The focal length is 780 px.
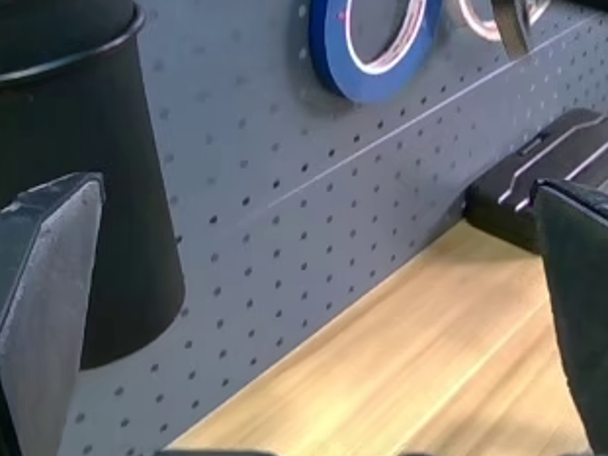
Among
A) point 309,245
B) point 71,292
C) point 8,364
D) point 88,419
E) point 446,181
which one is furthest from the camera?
point 446,181

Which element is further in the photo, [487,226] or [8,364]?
[487,226]

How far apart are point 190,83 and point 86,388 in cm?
16.3

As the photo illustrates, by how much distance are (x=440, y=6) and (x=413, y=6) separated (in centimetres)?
2.5

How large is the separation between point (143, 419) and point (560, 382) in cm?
26.0

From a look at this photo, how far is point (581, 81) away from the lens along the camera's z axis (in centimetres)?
74.3

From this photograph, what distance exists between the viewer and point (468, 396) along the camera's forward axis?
494mm

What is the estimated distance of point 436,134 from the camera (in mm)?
567

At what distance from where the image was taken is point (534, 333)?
0.540m

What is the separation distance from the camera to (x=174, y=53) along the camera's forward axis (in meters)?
0.352

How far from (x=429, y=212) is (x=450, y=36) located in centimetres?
13.8

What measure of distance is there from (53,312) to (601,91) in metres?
0.786

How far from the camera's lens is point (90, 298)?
0.228 metres

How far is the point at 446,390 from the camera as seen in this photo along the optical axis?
19.63 inches

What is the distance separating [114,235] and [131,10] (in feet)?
0.213

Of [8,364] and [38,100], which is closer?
[8,364]

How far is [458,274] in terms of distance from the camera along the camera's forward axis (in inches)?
23.35

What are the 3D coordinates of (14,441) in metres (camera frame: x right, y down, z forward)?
(-0.033, 0.024, 0.088)

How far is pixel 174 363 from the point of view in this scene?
1.438 ft

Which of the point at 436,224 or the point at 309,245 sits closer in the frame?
the point at 309,245

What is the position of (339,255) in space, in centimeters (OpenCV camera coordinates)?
(2.2, 1.7, 52.5)

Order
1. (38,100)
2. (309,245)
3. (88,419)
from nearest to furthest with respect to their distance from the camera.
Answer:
(38,100), (88,419), (309,245)

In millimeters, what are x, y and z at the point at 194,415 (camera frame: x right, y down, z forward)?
(-67, 112, 471)
